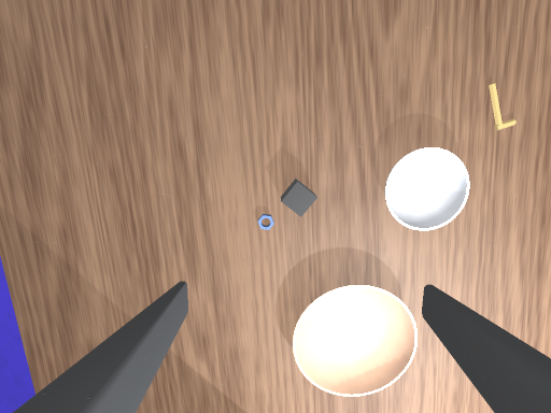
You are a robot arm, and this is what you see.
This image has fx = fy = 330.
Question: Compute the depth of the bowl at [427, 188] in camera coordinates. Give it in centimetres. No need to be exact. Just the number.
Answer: 37

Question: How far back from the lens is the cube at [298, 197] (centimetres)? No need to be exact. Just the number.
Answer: 35

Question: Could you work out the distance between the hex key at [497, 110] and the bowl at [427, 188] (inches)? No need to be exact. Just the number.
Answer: 4

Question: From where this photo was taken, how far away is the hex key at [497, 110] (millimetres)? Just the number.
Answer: 352

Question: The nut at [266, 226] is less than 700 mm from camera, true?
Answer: yep

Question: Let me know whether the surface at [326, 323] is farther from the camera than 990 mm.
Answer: nope

